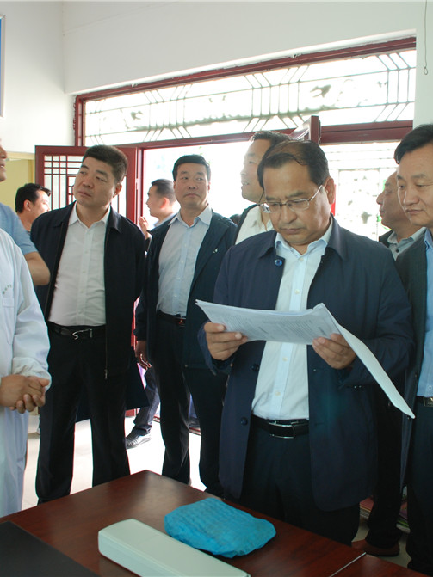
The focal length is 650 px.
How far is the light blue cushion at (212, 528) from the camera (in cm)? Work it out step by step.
Endpoints: (174, 509), (262, 547)
Real size: about 19.7 cm
Apparent size = sqrt((262 - 174)^2 + (547 - 509)^2) = 96 px
Depth = focal length * real size / apparent size = 650 * 19.7 / 96 = 133.4 cm
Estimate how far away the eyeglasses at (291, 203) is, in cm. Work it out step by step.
Endpoints: (260, 207), (324, 187)
Real size: about 16.1 cm
Apparent size = sqrt((324 - 260)^2 + (207 - 187)^2) = 67 px
Depth = focal length * real size / apparent size = 650 * 16.1 / 67 = 156.2 cm
